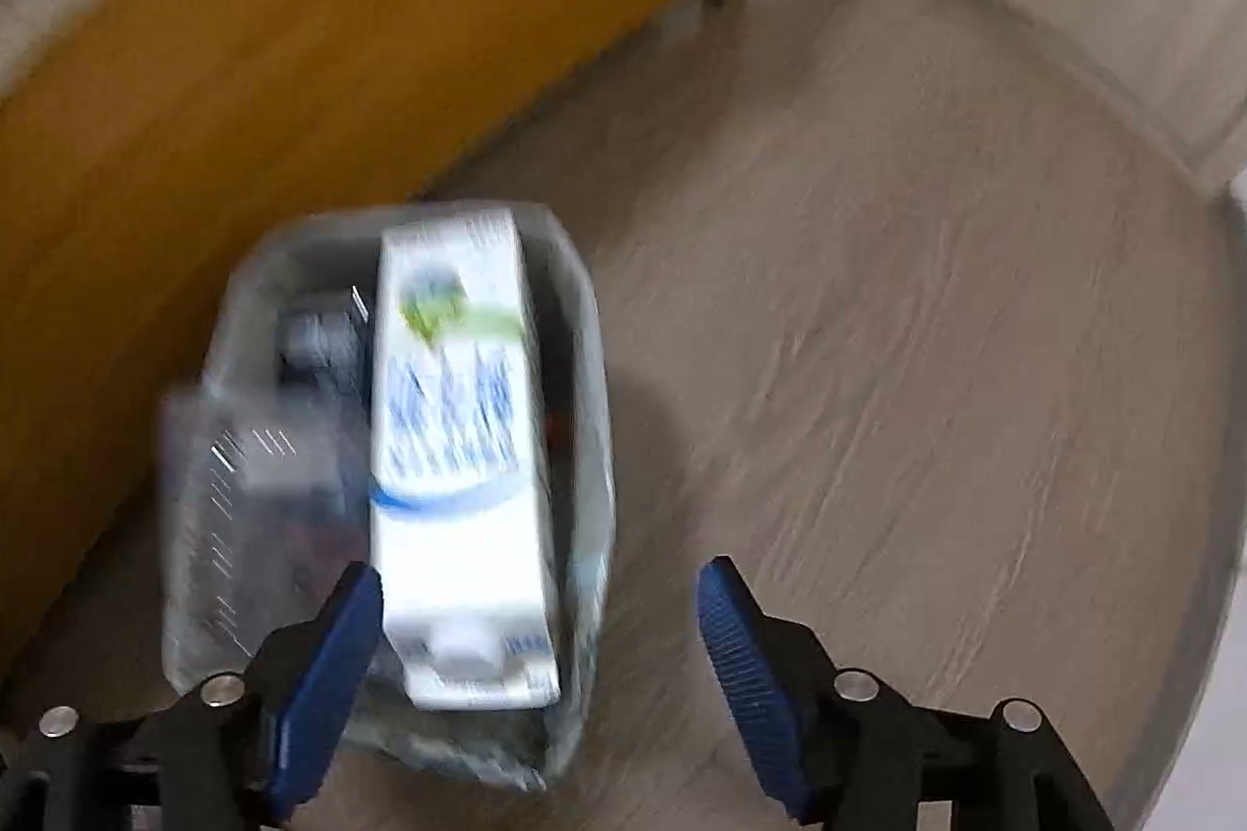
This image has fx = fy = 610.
Would the dark blue box seen at <321, 344> be on the right or left hand side of a person facing the camera head-on? right
Swinging the camera left or right would put the dark blue box seen at <321, 344> farther from the centre of view. Which is it? right
